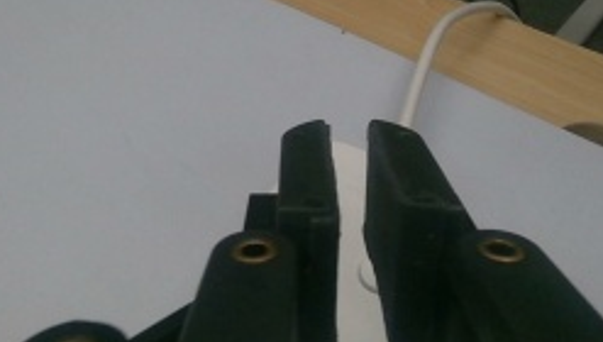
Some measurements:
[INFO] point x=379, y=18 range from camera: 327 mm.
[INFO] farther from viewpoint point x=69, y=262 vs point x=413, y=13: Point x=413, y=13.
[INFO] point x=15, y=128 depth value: 252 mm.
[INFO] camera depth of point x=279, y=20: 296 mm.
